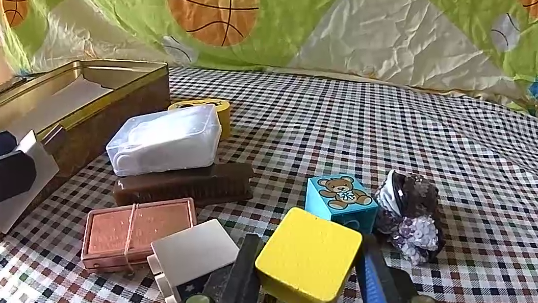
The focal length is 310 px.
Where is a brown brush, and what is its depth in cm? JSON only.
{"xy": [187, 186], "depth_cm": 20.0}
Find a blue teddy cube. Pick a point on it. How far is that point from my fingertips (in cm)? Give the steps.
Where the fingertips would meet: at (310, 248), depth ~ 12.9 cm
Blue teddy cube: at (340, 201), depth ~ 18.2 cm
Ahead = object depth - fingertip depth = 18.2 - 12.9 = 5.3 cm
Right of the fingertips ~ 1.8 cm
Down from the fingertips ~ -1.3 cm
Straight-line distance = sqrt(ahead**2 + right**2 + down**2) = sqrt(5.3**2 + 1.8**2 + (-1.3)**2) = 5.7 cm
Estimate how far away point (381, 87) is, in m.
0.477
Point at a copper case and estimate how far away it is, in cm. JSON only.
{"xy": [136, 232], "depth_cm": 15.8}
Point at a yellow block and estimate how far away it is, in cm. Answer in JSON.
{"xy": [307, 260], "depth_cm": 10.1}
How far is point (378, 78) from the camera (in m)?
0.488
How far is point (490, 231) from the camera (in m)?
0.211
